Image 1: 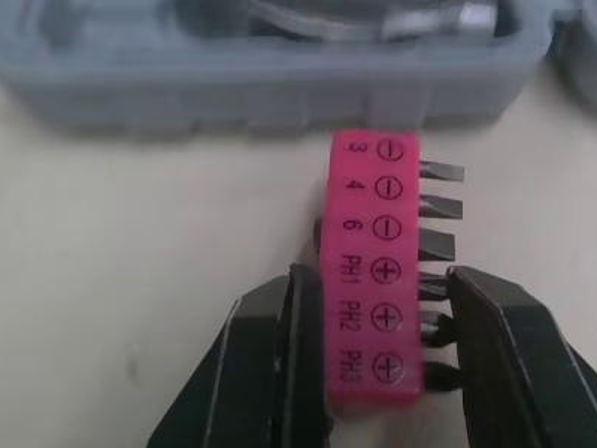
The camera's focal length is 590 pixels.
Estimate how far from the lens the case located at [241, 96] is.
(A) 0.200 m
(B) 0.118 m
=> (B)
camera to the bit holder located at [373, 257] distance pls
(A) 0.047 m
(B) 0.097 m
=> (B)
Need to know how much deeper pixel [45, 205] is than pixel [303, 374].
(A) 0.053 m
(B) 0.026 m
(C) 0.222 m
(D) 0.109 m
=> (A)
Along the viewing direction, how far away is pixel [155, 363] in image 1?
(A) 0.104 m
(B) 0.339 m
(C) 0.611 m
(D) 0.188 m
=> (A)
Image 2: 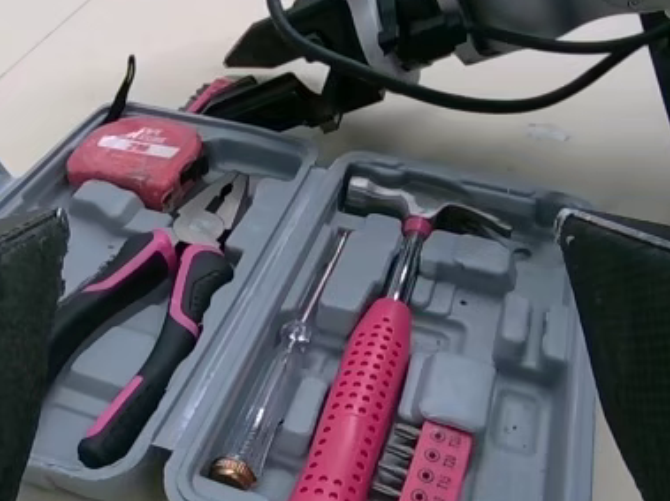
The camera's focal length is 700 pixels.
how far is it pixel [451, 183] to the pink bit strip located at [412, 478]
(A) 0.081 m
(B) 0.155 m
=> (B)
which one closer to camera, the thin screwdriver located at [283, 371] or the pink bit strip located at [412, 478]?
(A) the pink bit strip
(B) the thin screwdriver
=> (A)
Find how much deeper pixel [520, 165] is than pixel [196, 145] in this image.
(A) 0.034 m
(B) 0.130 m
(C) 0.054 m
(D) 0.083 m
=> (C)
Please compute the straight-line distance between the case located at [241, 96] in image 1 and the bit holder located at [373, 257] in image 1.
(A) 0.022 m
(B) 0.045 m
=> (B)
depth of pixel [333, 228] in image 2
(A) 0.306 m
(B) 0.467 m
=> (A)
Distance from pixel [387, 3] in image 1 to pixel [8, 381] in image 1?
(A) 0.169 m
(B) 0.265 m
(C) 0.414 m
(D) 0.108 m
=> (D)
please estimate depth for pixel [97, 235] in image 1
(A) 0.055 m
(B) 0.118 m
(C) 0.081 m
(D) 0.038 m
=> (B)
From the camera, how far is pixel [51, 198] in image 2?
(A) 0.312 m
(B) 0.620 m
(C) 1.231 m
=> (A)
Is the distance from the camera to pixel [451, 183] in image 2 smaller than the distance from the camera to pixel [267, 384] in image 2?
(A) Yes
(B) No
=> (B)
